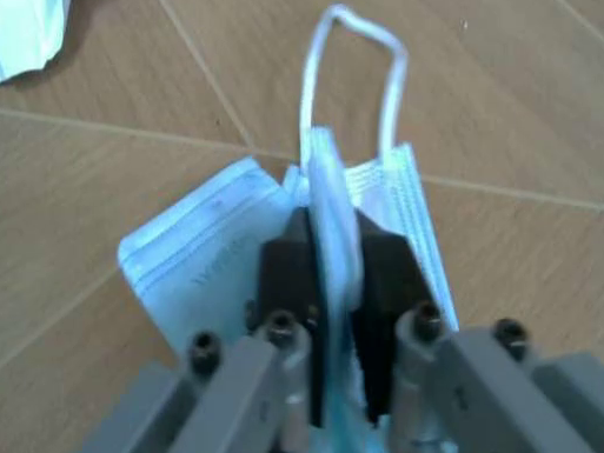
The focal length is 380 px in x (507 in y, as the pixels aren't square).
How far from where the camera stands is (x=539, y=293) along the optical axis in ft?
0.496

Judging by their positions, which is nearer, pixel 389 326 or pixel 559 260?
pixel 389 326

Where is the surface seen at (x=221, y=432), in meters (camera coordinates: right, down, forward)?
(-0.013, 0.025, 0.061)

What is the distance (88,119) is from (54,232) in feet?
0.140

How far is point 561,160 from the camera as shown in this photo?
0.550 feet

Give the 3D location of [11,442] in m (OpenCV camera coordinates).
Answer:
(-0.107, 0.060, 0.135)

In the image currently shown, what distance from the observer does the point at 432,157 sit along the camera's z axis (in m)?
0.167

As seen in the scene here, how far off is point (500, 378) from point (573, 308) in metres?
0.106

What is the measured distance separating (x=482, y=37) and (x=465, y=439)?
6.21 inches

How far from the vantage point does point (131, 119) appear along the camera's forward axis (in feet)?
0.566

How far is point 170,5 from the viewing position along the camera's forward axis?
0.628 feet

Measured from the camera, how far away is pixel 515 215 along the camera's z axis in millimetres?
160

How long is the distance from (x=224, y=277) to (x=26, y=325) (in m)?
0.082

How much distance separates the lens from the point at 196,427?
2.43 inches

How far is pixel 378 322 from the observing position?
3.72 inches

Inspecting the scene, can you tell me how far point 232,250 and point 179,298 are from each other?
0.95 inches

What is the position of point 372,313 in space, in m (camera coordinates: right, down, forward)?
(0.018, 0.017, 0.099)

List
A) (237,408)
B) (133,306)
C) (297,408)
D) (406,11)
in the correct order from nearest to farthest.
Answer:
(237,408)
(297,408)
(133,306)
(406,11)

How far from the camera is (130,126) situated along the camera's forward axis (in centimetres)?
17.1

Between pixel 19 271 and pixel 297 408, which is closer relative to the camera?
pixel 297 408

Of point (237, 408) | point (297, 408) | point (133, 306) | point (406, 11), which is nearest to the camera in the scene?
point (237, 408)

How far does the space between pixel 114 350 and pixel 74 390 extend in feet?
0.058

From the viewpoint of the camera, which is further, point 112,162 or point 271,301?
point 112,162
